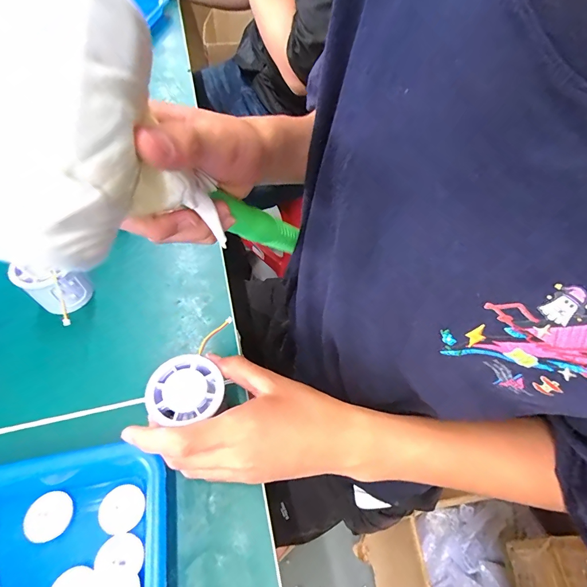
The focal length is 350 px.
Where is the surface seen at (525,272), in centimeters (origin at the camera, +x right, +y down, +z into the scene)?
(11.5, -1.1, 17.4)

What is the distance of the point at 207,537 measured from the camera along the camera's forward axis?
0.867 ft

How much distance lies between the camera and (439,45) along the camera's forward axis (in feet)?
0.61

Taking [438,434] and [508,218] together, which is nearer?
[508,218]

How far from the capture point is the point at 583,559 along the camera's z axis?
43.4cm

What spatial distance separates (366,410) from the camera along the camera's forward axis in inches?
11.31

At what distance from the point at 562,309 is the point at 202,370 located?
236 millimetres

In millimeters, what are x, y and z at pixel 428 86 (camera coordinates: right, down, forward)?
(74, -113, 193)

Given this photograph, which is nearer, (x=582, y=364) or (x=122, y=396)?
(x=582, y=364)

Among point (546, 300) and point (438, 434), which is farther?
point (438, 434)

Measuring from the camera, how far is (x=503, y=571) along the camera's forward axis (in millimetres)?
705

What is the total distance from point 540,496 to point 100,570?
0.33m

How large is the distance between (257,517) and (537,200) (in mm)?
280

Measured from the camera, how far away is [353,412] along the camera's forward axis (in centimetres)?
28.1

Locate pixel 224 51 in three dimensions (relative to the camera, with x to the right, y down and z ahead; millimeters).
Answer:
(-334, -1170, 1703)

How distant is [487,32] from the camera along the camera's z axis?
16.3cm

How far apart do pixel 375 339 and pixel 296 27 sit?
0.56 m

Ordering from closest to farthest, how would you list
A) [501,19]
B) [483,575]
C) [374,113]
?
[501,19]
[374,113]
[483,575]

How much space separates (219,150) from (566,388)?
0.760 feet

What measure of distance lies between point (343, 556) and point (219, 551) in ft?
2.52

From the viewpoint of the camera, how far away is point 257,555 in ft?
0.85

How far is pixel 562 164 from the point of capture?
0.491ft

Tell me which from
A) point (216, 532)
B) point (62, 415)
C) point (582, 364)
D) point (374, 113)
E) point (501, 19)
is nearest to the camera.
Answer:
point (501, 19)
